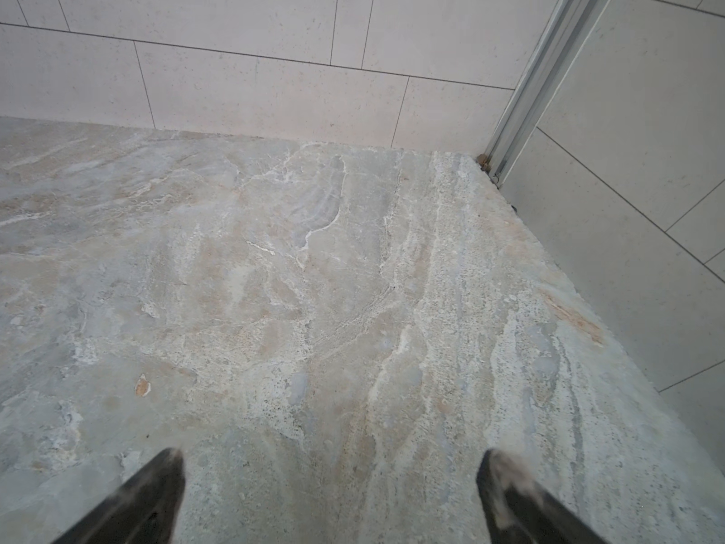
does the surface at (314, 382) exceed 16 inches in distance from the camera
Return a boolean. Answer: False
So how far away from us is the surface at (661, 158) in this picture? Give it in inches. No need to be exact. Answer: 12 inches.
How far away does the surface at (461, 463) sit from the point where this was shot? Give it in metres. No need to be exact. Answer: 0.17 metres.
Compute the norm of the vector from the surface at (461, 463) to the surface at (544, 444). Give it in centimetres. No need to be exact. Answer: 6 centimetres.
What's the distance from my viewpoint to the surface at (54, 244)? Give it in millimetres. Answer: 204 millimetres.
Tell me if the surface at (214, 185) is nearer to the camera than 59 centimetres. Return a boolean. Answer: True
